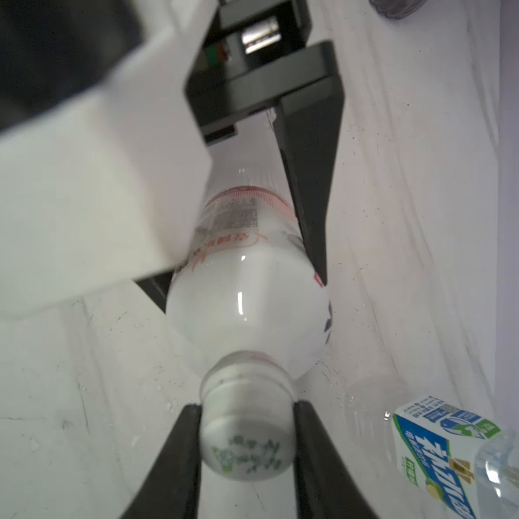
| the white bottle cap at [246, 445] from gripper fingertips | 0.6 inches. |
